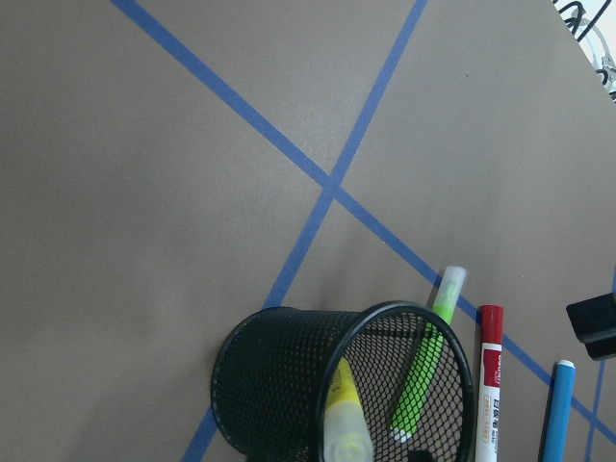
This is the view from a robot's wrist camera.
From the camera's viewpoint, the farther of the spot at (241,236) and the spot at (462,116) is the spot at (462,116).
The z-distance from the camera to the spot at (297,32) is 0.29 metres.
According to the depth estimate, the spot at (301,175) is 0.28 metres from the camera.
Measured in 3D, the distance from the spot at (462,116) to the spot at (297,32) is 0.17 metres.
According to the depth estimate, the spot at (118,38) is 0.22 metres from the camera.
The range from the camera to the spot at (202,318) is 0.23 metres.
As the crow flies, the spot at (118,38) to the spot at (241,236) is 0.12 metres.
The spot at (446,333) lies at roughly 0.21 metres from the camera.
